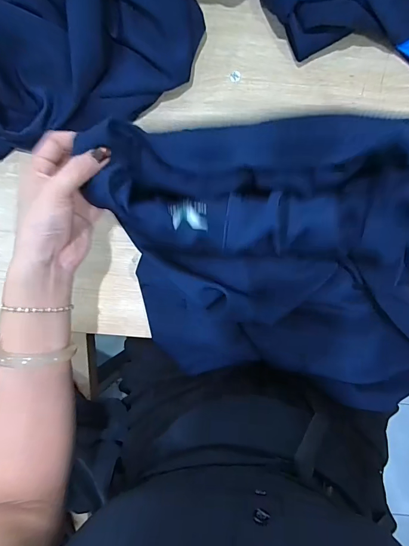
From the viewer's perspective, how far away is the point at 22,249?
303mm

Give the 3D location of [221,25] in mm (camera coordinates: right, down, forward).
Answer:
(21, -272, 400)

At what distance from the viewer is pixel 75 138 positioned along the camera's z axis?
1.071 feet

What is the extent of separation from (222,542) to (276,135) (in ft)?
1.02

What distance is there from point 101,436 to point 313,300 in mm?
315

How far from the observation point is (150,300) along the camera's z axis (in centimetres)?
39.2

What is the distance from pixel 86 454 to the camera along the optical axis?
1.368 ft

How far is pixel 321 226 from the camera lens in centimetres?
30.5

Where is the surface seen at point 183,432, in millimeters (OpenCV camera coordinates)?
(-23, 174, 359)

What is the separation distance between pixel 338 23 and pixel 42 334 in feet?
1.37

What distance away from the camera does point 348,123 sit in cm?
28.5

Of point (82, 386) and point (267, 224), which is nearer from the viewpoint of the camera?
point (267, 224)

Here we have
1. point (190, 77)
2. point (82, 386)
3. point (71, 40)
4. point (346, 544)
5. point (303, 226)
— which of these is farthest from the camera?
point (82, 386)

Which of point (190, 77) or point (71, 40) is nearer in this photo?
point (71, 40)

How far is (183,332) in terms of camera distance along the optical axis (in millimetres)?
381

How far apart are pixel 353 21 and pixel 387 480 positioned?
0.69m

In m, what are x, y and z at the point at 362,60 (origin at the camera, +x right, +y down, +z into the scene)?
(0.175, -0.233, 0.384)

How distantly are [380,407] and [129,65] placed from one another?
0.50 m

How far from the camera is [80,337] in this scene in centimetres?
44.8

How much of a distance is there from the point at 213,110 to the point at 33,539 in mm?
443

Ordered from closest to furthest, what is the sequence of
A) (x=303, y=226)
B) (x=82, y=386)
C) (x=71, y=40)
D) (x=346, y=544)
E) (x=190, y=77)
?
(x=346, y=544) → (x=303, y=226) → (x=71, y=40) → (x=190, y=77) → (x=82, y=386)

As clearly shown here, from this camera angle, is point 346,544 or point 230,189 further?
point 230,189

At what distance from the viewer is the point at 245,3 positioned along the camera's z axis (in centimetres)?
39.7
